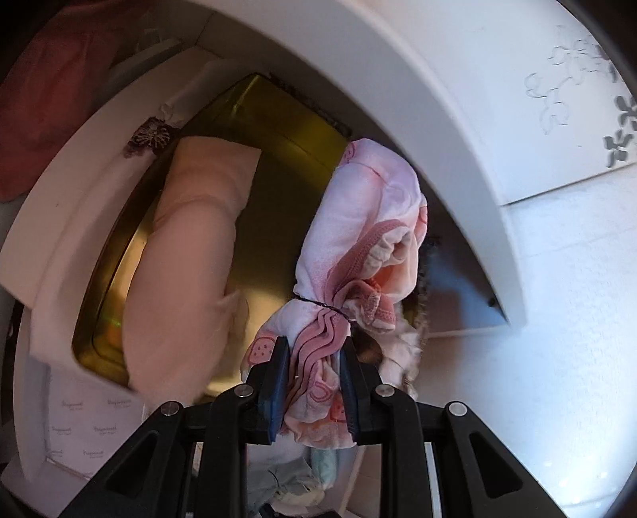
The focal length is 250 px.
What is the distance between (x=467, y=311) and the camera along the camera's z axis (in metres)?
0.298

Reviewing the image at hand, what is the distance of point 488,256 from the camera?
0.148m

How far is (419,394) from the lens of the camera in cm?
31.2

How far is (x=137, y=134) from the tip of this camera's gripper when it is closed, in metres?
0.183

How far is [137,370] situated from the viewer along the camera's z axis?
108 millimetres

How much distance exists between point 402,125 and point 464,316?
1.003ft

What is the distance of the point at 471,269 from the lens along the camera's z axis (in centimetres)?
31.7

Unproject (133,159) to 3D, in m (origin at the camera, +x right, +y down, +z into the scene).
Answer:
(-0.123, -0.074, 0.121)

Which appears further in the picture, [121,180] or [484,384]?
[484,384]

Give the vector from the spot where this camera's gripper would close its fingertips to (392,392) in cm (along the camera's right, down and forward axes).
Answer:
(2.6, 0.6, -5.9)

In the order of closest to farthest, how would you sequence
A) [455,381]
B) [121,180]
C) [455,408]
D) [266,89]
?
1. [455,408]
2. [121,180]
3. [266,89]
4. [455,381]

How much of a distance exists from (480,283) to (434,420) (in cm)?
31.0

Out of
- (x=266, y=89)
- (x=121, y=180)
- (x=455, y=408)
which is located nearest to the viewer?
(x=455, y=408)

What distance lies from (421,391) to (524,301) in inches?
8.00

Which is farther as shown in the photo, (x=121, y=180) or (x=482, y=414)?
(x=482, y=414)

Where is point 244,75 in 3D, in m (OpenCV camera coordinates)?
(-0.069, -0.193, 0.183)

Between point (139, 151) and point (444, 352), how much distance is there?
16.53 inches

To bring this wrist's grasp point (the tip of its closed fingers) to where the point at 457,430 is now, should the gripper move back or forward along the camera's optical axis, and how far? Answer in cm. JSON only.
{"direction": "back", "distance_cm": 8.0}

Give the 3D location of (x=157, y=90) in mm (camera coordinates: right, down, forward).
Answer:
(-145, -166, 148)

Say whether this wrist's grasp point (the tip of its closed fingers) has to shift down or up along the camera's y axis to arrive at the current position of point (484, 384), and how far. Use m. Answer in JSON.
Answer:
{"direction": "down", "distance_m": 0.123}

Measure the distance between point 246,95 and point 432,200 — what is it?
13.74 inches

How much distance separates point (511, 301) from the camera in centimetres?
19.4

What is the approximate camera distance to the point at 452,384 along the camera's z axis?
0.925 ft

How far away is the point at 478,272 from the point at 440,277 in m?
0.067

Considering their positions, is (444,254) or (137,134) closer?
(137,134)

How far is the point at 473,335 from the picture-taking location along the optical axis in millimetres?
288

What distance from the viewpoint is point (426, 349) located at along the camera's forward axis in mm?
339
